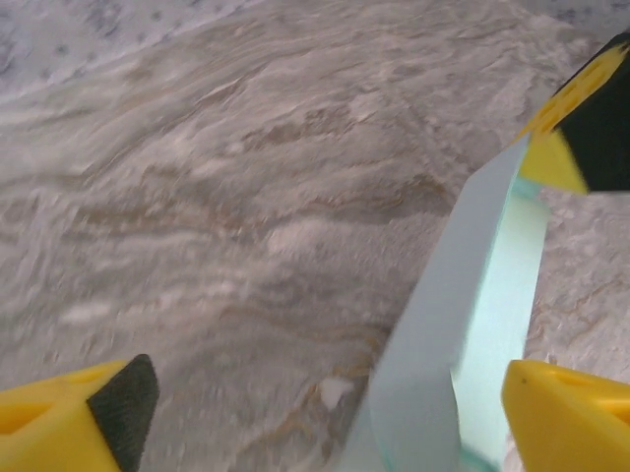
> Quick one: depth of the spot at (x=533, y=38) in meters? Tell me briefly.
I'd estimate 0.502 m.
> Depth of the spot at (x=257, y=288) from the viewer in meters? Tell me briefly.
0.285 m, roughly.
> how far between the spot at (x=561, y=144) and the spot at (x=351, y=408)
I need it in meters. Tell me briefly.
Close to 0.186 m.
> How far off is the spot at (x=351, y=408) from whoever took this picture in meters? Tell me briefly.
Depth: 0.241 m.
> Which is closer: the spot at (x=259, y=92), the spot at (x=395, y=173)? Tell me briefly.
Looks like the spot at (x=395, y=173).
